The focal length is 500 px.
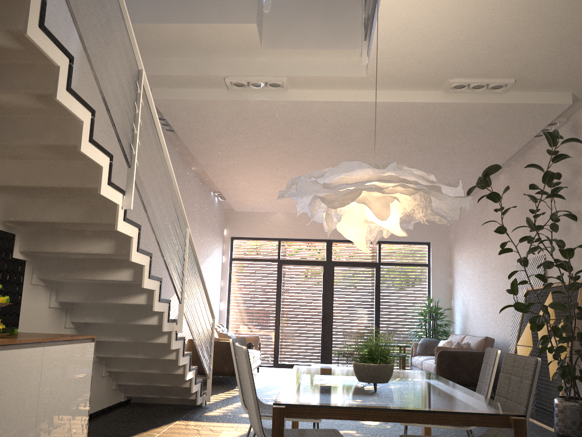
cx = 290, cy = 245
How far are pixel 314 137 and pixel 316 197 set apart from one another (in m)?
3.89

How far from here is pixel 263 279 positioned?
37.9ft

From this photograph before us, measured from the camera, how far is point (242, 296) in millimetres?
11515

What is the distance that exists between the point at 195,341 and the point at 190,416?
81 cm

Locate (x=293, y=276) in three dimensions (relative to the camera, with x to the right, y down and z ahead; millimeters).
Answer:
(59, 699, 11518)

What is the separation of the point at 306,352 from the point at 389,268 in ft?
8.75

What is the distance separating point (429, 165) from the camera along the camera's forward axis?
757cm

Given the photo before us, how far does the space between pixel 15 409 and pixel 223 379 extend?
617 centimetres

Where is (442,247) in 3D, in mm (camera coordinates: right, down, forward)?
(3389, 35, 11259)

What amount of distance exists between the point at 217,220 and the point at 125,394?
553cm

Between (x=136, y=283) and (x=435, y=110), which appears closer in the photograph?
(x=136, y=283)

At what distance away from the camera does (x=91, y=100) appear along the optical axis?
15.8 feet

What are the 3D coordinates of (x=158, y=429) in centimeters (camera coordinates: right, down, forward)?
(-123, 170, 467)

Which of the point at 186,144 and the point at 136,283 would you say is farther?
the point at 186,144

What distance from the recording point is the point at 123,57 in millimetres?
3200

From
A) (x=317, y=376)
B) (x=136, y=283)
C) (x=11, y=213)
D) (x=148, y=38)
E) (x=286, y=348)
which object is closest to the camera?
(x=317, y=376)

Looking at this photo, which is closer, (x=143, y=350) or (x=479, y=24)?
(x=479, y=24)

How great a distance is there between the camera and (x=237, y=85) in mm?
5429

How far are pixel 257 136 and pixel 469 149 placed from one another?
2.86 metres

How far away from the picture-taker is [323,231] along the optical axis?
1146cm

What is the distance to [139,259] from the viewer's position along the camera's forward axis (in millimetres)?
3730

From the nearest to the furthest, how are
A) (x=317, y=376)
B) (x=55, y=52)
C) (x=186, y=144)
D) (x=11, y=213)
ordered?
1. (x=55, y=52)
2. (x=317, y=376)
3. (x=11, y=213)
4. (x=186, y=144)

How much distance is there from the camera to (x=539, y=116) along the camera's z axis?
568cm
